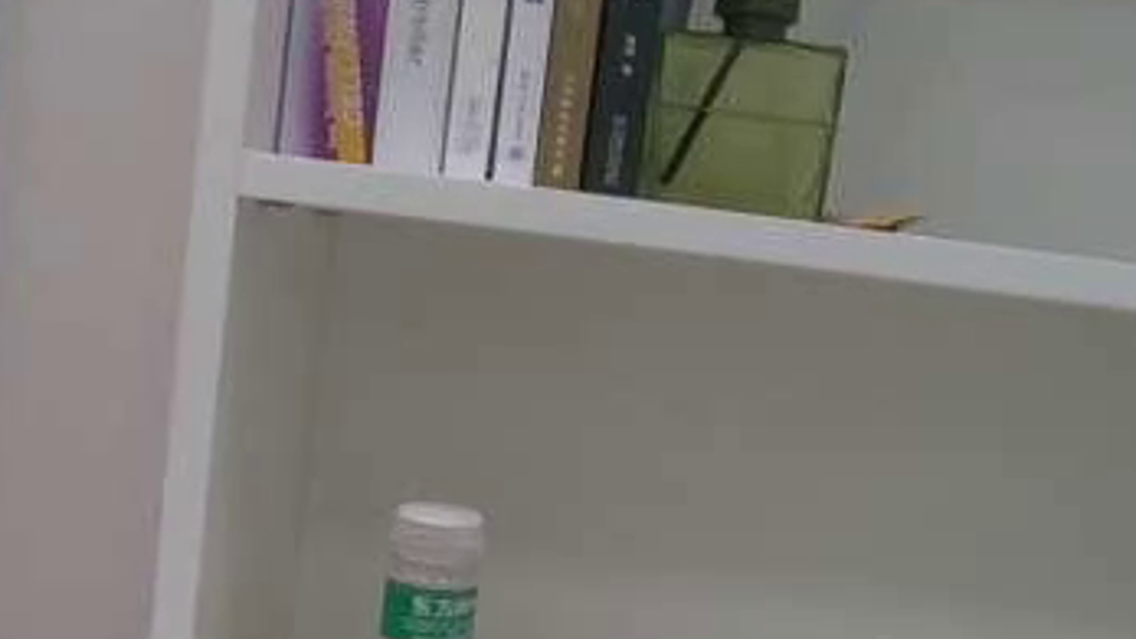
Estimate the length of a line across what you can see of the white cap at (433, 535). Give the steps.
Real size ≈ 3.9 cm
Opposite edges: (391, 535), (482, 535)
Size in the image = 482 - 391 = 91 px
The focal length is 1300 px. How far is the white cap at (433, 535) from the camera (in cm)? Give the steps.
Depth = focal length * real size / size in the image = 1300 * 3.9 / 91 = 55.7 cm
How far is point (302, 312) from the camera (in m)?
0.696
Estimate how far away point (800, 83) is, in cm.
61.6
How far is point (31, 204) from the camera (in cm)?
77.2
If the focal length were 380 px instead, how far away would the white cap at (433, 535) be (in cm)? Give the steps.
Depth = focal length * real size / size in the image = 380 * 3.9 / 91 = 16.3 cm
